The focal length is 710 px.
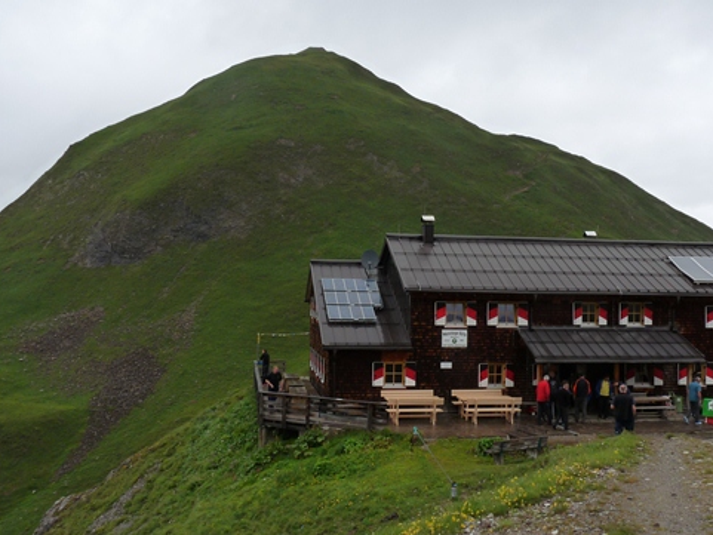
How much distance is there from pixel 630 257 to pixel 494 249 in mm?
6880

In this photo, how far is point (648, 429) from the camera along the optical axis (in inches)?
1051

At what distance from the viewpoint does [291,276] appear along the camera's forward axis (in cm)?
7300

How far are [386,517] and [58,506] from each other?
28250 millimetres

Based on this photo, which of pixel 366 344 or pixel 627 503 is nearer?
pixel 627 503

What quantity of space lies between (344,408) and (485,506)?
12908mm

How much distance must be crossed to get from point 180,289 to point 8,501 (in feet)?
108

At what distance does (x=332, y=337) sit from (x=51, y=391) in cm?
3729

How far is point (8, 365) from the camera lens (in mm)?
63050

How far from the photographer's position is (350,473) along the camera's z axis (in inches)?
880

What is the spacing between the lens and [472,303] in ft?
101

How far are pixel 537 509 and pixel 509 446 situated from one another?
263 inches

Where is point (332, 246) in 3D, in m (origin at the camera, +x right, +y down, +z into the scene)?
(-2.51, -2.22, 76.94)

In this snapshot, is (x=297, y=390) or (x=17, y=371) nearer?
(x=297, y=390)

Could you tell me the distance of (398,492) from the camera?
1950 cm

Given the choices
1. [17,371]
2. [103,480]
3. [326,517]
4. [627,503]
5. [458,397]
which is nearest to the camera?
[627,503]

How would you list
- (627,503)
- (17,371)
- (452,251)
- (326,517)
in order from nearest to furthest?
(627,503), (326,517), (452,251), (17,371)

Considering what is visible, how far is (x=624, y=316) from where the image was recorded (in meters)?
31.6

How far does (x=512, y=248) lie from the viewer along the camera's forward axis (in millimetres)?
34708

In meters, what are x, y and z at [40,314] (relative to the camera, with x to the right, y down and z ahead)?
(-31.07, 4.69, 72.56)

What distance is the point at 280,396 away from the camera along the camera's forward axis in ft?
87.6

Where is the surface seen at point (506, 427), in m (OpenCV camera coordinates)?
(5.63, 6.02, 26.52)

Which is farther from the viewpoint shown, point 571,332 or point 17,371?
point 17,371
